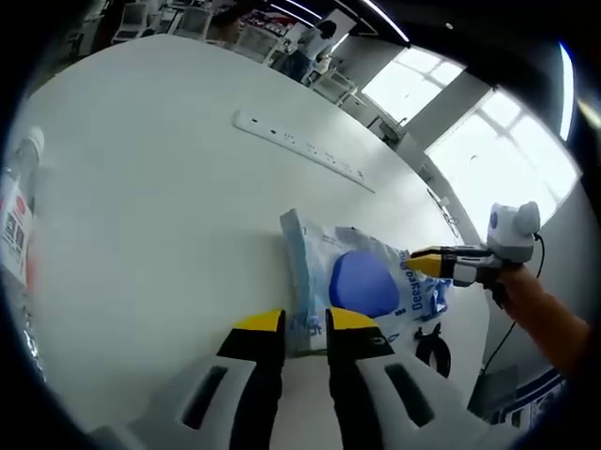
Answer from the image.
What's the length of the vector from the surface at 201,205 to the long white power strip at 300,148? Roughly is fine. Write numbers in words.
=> Eight inches.
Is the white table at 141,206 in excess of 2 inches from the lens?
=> Yes.
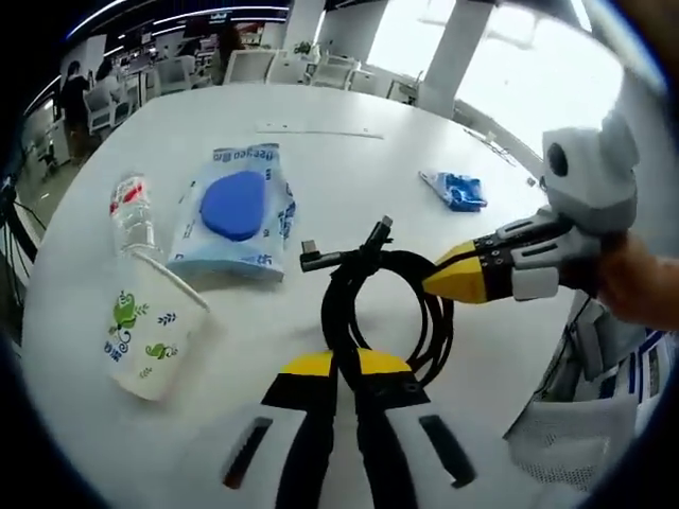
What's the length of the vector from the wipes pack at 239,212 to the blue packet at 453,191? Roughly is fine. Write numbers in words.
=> Fourteen inches.
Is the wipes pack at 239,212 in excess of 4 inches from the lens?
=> Yes.
